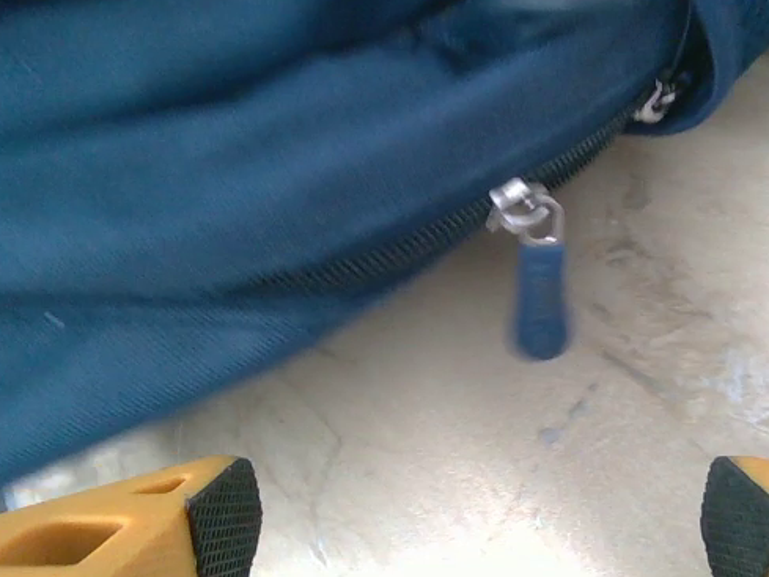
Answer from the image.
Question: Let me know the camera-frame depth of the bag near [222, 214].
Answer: The range from the camera to the bag is 13.0 centimeters.

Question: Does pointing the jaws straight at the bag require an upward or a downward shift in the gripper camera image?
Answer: Judging by the wrist camera, the tool tip reaches alignment with the bag by moving up.

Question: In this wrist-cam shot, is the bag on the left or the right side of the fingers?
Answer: The side of the gripper that the bag is on is the left.

